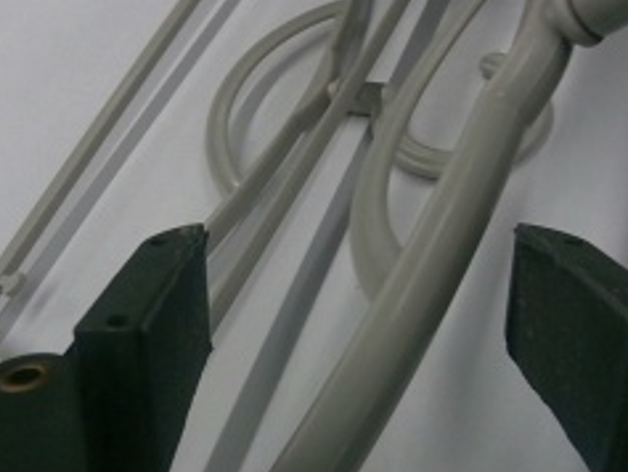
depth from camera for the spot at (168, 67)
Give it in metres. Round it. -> 0.30 metres
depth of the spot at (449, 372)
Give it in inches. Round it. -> 6 inches
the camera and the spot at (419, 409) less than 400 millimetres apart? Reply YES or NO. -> YES
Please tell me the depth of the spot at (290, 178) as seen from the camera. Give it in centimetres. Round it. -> 22 centimetres
